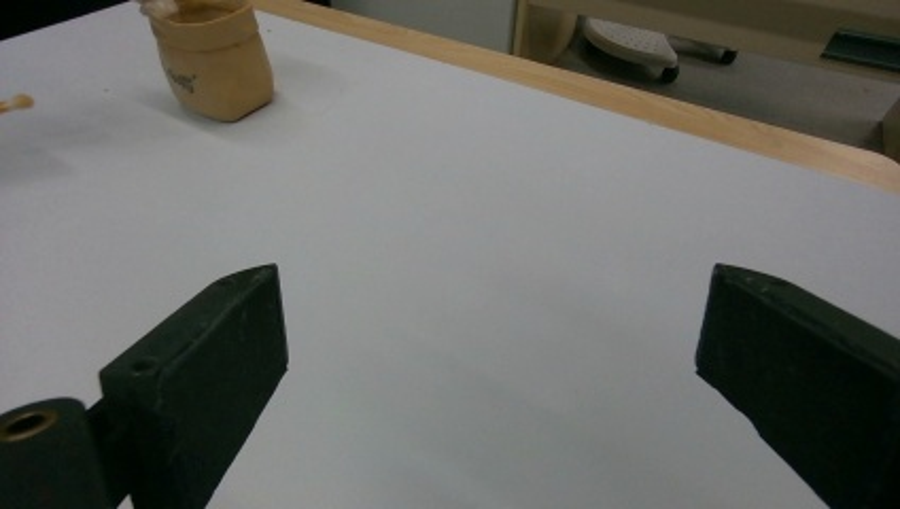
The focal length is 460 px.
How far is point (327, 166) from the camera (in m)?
0.330
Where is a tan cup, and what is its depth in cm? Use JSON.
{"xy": [217, 68], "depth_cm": 34.0}
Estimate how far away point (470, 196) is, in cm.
30.8
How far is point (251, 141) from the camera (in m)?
0.351
